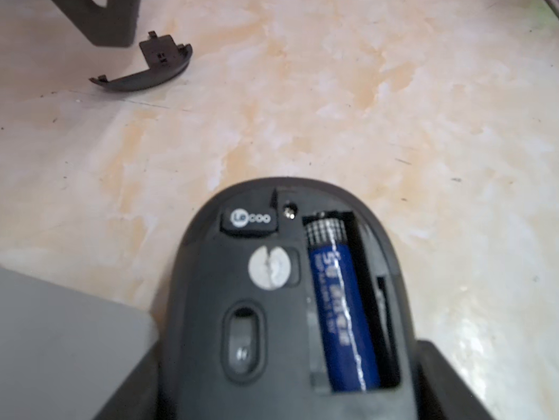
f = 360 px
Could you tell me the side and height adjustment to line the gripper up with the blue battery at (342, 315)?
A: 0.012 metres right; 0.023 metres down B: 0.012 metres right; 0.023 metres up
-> B
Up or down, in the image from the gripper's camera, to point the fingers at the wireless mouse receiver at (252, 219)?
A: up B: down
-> A
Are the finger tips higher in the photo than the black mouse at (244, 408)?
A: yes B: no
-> A
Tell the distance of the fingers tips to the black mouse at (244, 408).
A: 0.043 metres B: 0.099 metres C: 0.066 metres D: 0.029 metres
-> D
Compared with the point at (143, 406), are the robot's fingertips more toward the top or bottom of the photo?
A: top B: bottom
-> A
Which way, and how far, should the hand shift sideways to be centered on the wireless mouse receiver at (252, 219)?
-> 0.010 metres left
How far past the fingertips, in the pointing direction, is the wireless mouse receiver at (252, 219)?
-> 0.013 metres
